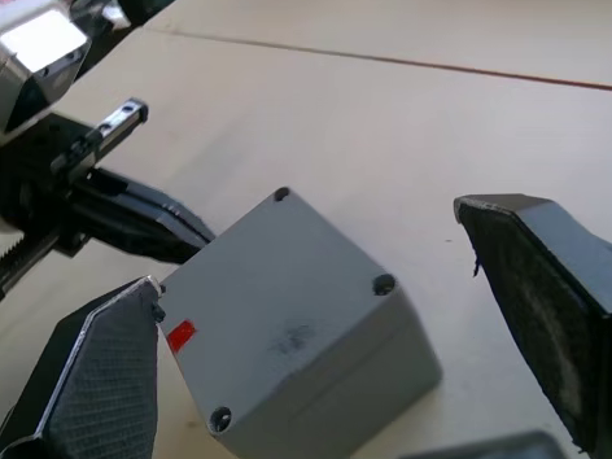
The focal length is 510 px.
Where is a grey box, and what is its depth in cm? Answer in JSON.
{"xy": [302, 352], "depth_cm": 14.8}
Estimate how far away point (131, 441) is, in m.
0.08
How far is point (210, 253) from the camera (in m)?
0.20
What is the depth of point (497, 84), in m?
0.28
